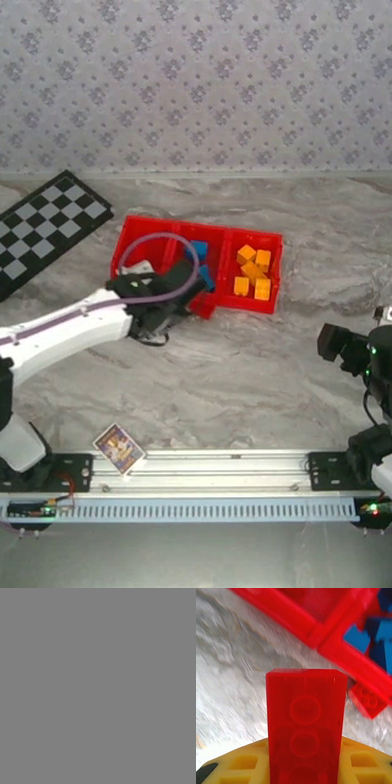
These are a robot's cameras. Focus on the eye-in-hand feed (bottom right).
Q: The red brick at (306,722): nearer than 0.8 in to the end effector's fingertips?
A: no
